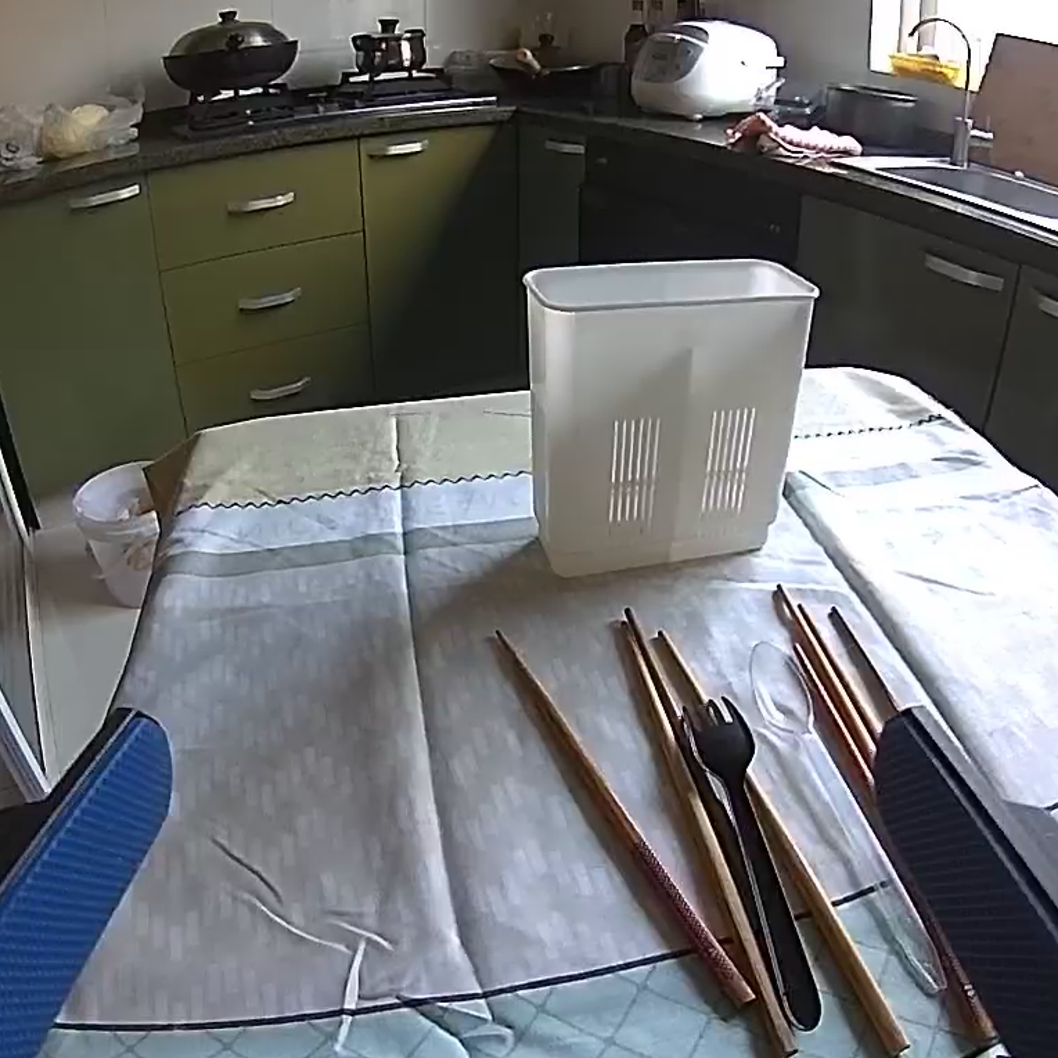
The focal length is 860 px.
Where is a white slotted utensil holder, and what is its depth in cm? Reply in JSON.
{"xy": [669, 413], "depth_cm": 41.8}
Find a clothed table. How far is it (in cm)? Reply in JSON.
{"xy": [306, 724], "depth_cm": 37.0}
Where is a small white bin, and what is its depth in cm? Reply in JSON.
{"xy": [118, 525], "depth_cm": 143.8}
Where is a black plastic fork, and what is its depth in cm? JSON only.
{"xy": [737, 821], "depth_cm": 32.0}
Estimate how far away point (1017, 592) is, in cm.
44.2
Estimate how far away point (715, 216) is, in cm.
141.8
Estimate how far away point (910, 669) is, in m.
0.396
